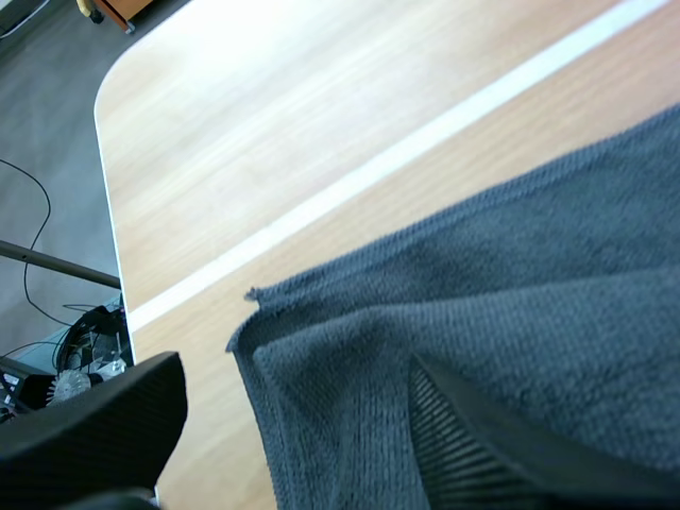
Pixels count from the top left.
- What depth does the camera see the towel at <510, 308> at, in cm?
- 13.4 cm.
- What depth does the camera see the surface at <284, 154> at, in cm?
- 21.5 cm.
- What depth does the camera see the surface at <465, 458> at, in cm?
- 8.1 cm.
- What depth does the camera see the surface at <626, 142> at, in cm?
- 15.2 cm.
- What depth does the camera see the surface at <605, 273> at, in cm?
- 14.2 cm.
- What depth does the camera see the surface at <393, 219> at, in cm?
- 18.1 cm.
